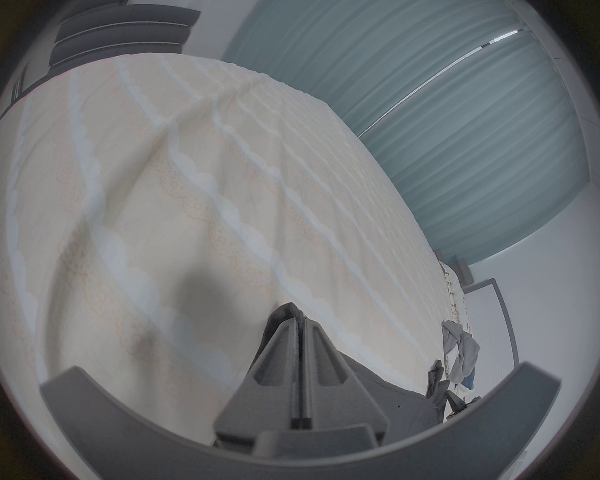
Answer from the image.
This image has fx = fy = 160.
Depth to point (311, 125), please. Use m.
0.359 meters
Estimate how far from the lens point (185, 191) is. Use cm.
9.9 centimeters
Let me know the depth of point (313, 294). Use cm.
13.4 centimeters
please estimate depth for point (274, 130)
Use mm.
219 millimeters
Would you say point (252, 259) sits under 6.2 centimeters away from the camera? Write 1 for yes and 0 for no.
0
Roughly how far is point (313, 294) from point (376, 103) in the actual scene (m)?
1.414 meters
